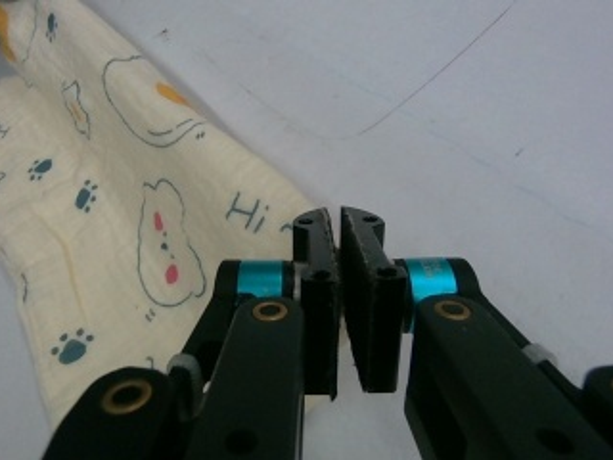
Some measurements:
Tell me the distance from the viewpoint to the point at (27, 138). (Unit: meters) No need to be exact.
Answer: 0.25
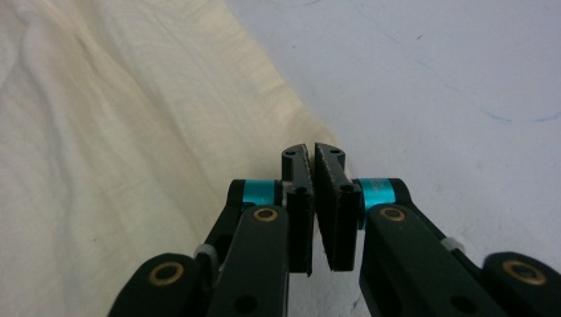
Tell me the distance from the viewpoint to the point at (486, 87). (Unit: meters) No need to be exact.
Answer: 0.14
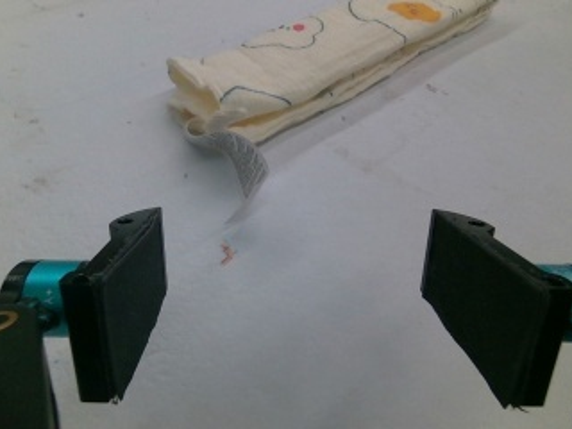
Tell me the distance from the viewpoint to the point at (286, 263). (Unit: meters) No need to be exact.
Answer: 0.17
